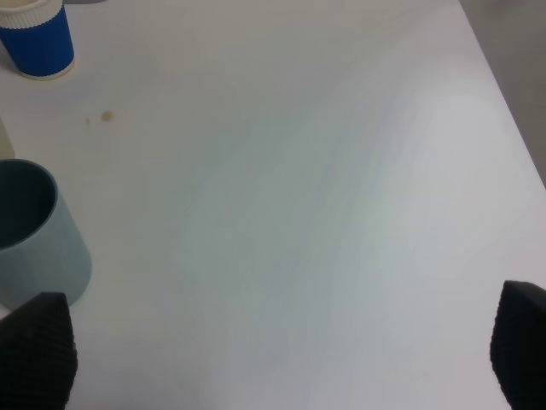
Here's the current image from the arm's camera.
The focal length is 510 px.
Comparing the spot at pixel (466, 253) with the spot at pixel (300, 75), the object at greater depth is the spot at pixel (300, 75).
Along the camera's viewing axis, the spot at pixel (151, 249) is 40 cm out.
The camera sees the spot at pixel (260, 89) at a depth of 53 cm.
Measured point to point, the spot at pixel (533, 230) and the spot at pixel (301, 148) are 21 cm apart.
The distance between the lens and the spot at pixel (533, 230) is 43 cm.
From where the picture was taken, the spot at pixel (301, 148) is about 48 cm away.
